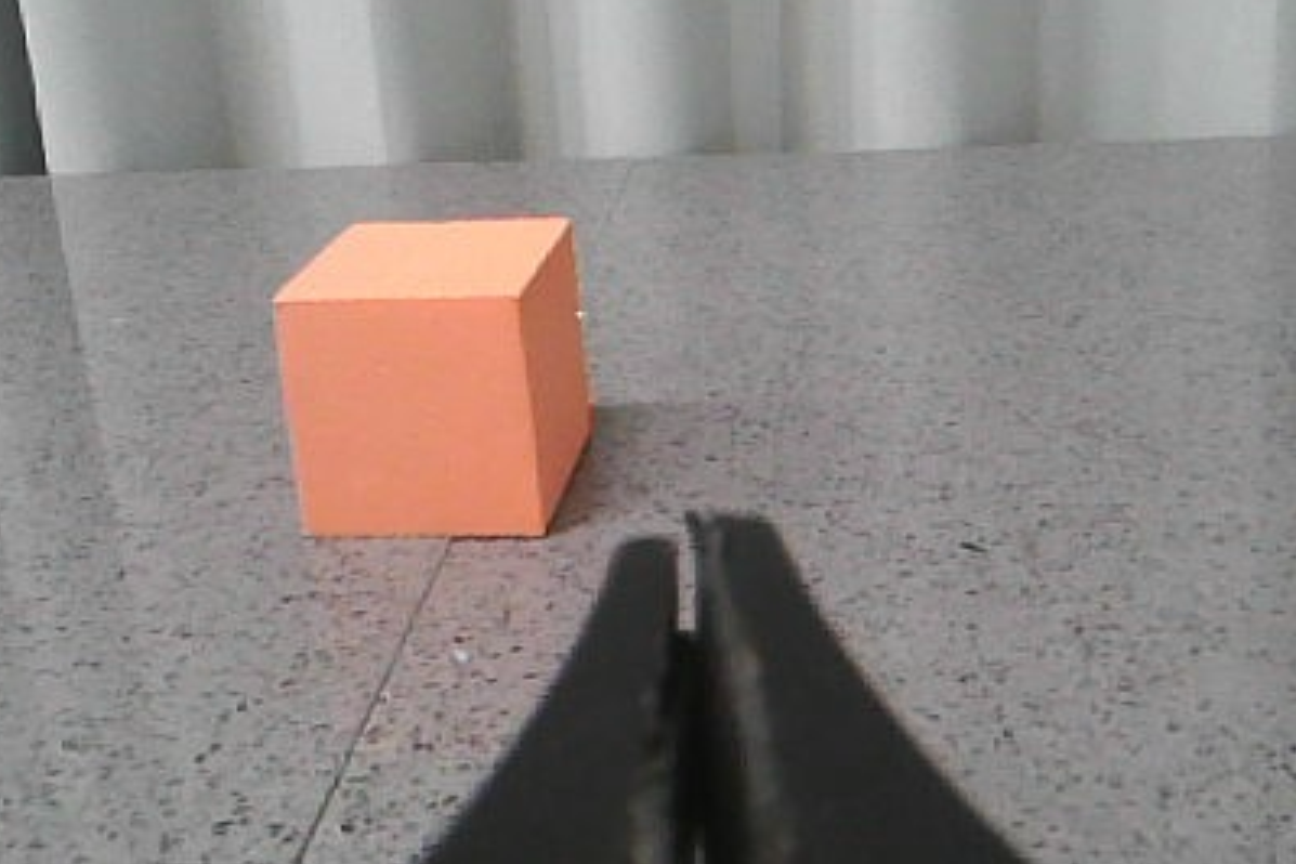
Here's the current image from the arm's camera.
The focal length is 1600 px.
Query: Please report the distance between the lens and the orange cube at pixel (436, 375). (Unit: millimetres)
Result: It's about 379 millimetres away.
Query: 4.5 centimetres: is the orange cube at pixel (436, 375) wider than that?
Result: yes
